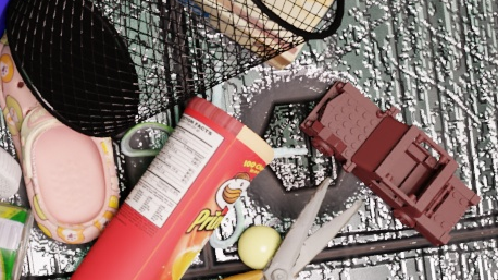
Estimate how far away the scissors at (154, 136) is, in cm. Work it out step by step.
Edge pixels: (272, 59), (226, 246)
Physical span parallel to the image plane ≈ 17.4 cm
Span in the image = √((272 − 226)² + (246 − 59)²) = 193 px
Focal length ≈ 1000 px
Distance = focal length × physical span ÷ span in the image = 1000 × 17.4 ÷ 193 = 90.2 cm
